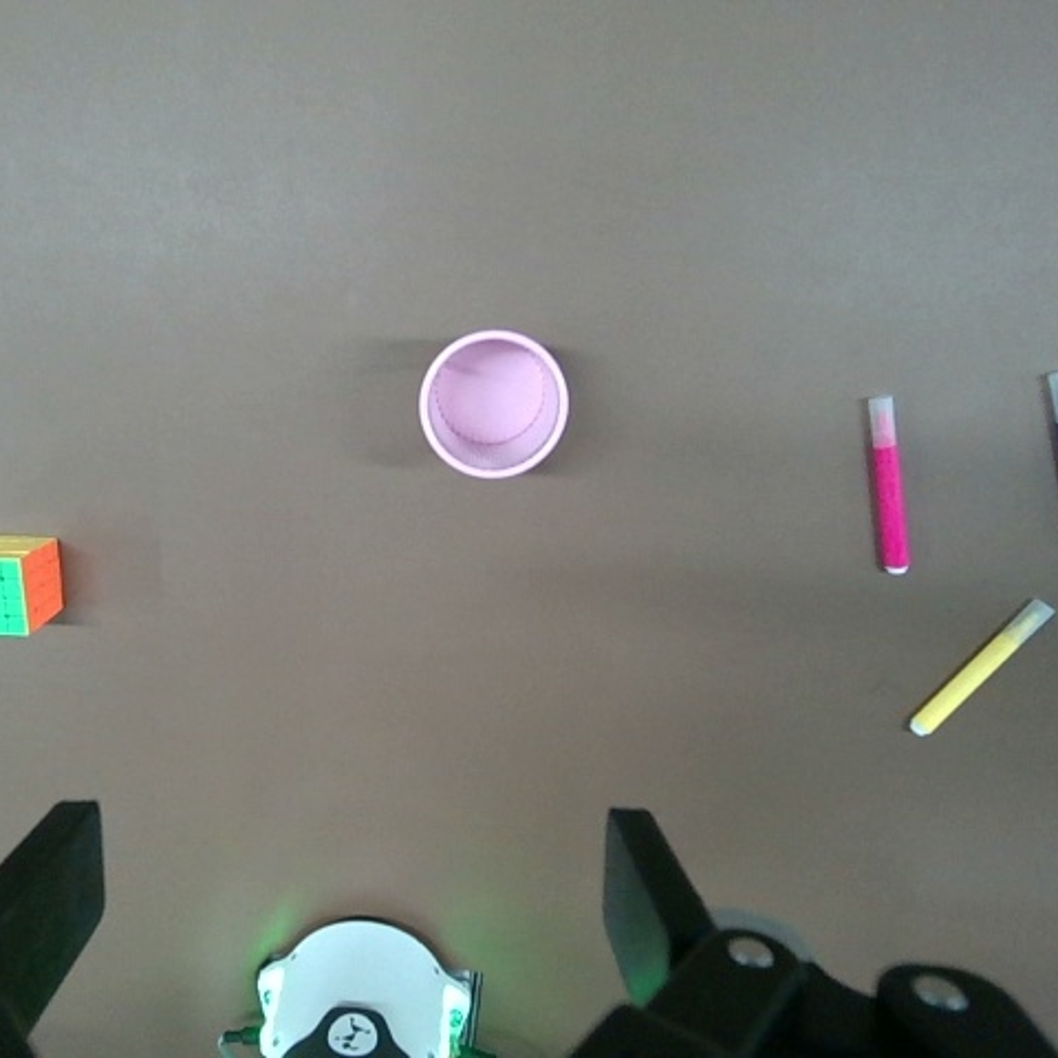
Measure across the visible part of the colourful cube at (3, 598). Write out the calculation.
Physical size: about 7.4 cm
Edges: (3, 536), (3, 633)
Size in pixels = 633 - 536 = 97 px
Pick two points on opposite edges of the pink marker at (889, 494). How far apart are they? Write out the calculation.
Physical size: about 12.7 cm
Edges: (882, 398), (896, 573)
Size in pixels = sqrt((896 - 882)^2 + (573 - 398)^2) = 176 px
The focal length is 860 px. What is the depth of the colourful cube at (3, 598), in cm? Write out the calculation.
Depth = focal length * physical size / size in pixels = 860 * 7.4 / 97 = 65.6 cm
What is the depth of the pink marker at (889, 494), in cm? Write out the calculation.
Depth = focal length * physical size / size in pixels = 860 * 12.7 / 176 = 62.1 cm
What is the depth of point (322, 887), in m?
0.73
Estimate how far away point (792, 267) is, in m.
0.57
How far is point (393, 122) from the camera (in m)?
0.57
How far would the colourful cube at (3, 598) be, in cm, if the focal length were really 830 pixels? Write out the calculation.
Depth = focal length * physical size / size in pixels = 830 * 7.4 / 97 = 63.3 cm
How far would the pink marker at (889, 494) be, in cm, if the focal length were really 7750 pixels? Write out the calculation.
Depth = focal length * physical size / size in pixels = 7750 * 12.7 / 176 = 559.2 cm
